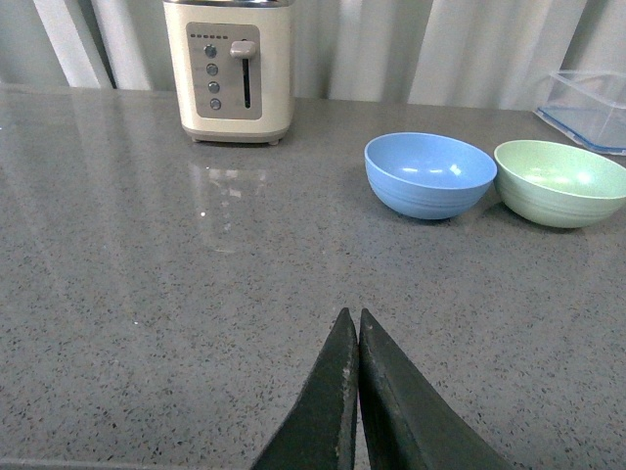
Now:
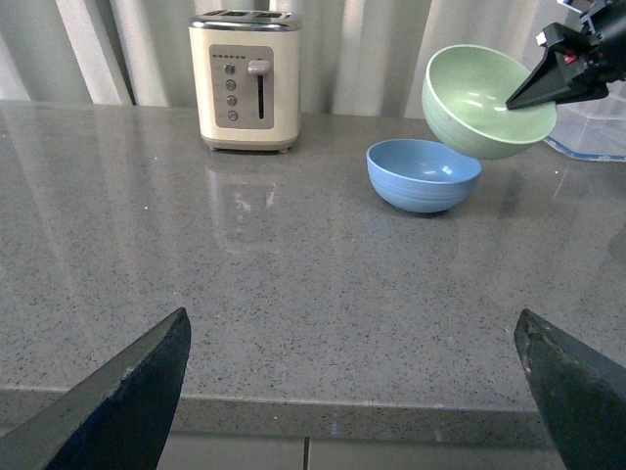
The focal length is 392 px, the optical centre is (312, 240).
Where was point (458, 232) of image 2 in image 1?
[467, 243]
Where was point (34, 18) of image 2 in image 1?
out of view
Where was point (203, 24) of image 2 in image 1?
[179, 0]
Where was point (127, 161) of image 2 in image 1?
[100, 154]
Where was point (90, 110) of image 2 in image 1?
[65, 94]
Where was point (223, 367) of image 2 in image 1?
[185, 427]
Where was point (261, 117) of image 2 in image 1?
[247, 106]
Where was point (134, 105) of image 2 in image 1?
[114, 88]
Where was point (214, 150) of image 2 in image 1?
[197, 142]
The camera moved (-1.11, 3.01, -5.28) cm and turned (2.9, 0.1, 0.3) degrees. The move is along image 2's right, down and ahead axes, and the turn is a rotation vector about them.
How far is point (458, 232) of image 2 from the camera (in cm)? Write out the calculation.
Match in image 1: (467, 243)
Lens distortion: small
With the camera's turn undone = (467, 243) rotated by (-2.9, -0.1, -0.3) degrees = (467, 262)
Shift in y = 262 − 232 = 30 px
Pixels from centre = 262 − 240 = 22 px
Depth = (focal length × move down − pixels from centre × move ahead) / shift = (392 × 3.01 − 22 × (-5.28)) / 30 = (1179.92 − (-116.16)) / 30 = 1296.08 / 30 = 43.2 cm
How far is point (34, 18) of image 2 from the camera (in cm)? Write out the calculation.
Match in image 1: out of view, so can't triangulate
Depth ≈ 73.9 cm
